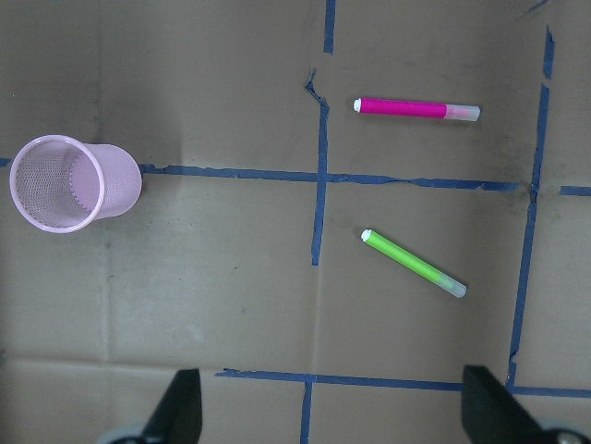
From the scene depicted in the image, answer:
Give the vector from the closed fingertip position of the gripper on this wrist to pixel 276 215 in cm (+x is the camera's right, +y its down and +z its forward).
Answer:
(-3.9, -6.3, 32.9)

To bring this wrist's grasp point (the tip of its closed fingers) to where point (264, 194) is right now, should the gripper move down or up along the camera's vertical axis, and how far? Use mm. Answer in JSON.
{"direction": "up", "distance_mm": 88}

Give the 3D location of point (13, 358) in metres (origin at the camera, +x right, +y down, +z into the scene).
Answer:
(-0.350, 0.170, 0.516)

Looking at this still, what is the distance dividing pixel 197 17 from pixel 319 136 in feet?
0.607

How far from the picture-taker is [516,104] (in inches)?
18.40

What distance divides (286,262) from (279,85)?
198 millimetres

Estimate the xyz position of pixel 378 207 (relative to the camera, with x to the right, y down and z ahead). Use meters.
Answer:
(0.087, -0.013, 0.484)

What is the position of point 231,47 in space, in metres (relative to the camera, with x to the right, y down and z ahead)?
(-0.076, -0.187, 0.466)

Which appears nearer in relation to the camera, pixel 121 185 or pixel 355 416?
pixel 121 185

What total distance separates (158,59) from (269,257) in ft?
0.826

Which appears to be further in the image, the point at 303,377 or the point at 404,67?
the point at 303,377

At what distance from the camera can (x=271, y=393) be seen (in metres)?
0.514

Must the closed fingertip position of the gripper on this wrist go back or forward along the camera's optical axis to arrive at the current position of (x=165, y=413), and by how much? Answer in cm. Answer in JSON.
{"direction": "back", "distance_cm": 4.4}

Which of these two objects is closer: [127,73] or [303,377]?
[127,73]

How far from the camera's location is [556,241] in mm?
484

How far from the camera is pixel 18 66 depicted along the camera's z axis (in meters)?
0.473

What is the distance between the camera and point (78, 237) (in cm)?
49.6

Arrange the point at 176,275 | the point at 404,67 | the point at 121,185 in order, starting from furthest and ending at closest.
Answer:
the point at 176,275 → the point at 404,67 → the point at 121,185

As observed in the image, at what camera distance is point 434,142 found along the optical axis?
474mm

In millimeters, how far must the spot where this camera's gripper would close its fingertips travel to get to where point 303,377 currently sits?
375

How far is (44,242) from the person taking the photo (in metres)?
0.497

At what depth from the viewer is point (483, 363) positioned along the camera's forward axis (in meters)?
0.504

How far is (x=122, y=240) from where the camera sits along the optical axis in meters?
0.495

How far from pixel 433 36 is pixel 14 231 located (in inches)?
20.63

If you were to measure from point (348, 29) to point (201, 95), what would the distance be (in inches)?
6.92

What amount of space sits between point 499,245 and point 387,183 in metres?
0.147

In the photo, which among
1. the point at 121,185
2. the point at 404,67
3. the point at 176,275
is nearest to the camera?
the point at 121,185
